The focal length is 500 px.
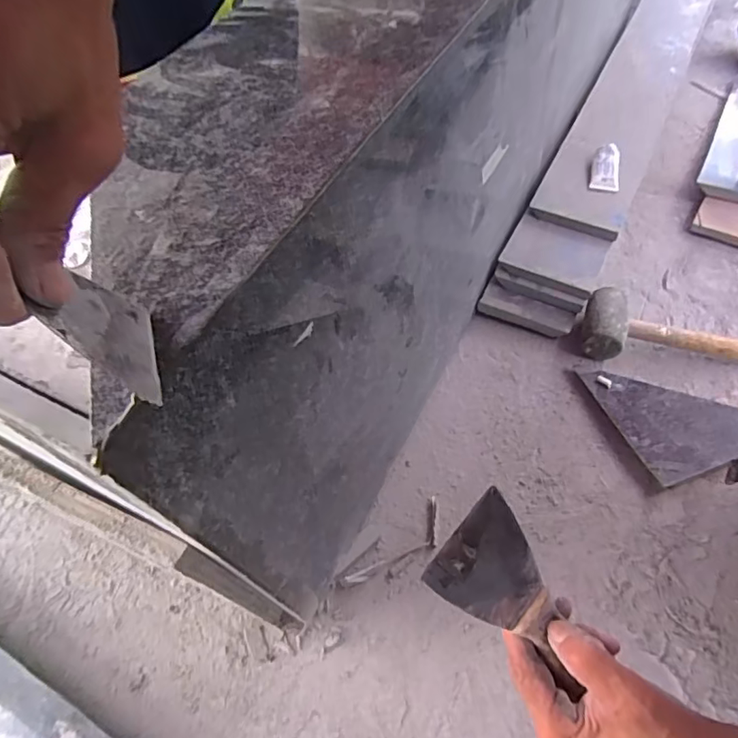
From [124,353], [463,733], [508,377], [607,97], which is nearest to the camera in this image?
[124,353]

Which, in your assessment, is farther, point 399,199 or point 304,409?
point 399,199

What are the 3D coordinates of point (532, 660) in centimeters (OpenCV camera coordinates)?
(10.3, 18.6, 29.6)

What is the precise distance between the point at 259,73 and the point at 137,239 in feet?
0.644

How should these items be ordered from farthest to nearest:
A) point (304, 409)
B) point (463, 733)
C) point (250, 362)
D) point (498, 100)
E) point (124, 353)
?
point (498, 100) > point (463, 733) > point (304, 409) > point (250, 362) > point (124, 353)

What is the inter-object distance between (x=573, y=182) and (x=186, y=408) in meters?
0.790

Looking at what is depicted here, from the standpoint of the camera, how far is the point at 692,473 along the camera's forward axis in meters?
0.587

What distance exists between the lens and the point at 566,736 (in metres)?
0.274

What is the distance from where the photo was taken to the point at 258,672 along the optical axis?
20.97 inches

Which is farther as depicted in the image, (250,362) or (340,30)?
(340,30)

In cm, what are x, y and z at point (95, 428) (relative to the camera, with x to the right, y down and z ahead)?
(-11.9, 2.8, 23.0)

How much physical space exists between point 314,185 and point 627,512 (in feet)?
1.725

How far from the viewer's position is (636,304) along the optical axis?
0.787 meters

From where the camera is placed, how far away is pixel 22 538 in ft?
2.218

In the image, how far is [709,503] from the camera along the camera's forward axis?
0.579 meters

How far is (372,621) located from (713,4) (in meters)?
1.575

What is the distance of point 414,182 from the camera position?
436 millimetres

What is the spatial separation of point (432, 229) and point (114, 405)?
1.201 feet

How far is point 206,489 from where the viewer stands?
0.301m

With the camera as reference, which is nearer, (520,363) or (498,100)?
(498,100)

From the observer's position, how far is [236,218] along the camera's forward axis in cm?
31.1

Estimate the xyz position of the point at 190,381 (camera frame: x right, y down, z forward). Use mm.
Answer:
(-89, 8, 262)

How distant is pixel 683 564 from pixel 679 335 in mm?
326
